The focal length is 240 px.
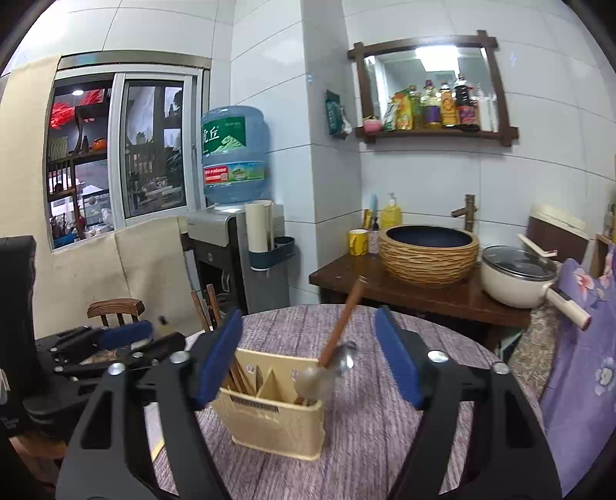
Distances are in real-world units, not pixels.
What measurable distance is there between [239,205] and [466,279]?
0.881 meters

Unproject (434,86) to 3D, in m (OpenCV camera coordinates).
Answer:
(0.536, -0.696, 0.732)

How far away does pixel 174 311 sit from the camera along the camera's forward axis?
937mm

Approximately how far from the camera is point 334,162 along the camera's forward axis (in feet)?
3.075

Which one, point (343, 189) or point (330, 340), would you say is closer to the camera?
point (330, 340)

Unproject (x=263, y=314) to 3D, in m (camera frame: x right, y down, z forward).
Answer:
(-0.122, 0.179, 0.618)

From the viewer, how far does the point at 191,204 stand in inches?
39.07

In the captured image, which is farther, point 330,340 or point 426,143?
point 426,143

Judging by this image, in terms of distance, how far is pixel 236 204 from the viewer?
86.3 cm

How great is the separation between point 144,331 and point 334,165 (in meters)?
0.918

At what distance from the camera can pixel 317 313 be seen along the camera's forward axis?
2.002 feet

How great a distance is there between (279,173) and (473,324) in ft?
2.934

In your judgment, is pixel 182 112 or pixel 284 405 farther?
pixel 182 112

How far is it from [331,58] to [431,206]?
831 mm

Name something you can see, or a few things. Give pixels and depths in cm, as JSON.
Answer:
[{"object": "spoon", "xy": [320, 379], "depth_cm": 17.9}, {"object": "side table", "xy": [416, 292], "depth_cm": 67.5}, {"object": "blurred wooden-handled utensil", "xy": [343, 319], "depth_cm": 23.0}, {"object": "cream utensil holder", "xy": [270, 419], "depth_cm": 20.0}]

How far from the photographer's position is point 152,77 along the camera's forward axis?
66.3cm

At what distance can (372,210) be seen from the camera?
1.104 meters

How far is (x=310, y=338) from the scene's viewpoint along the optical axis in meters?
0.509
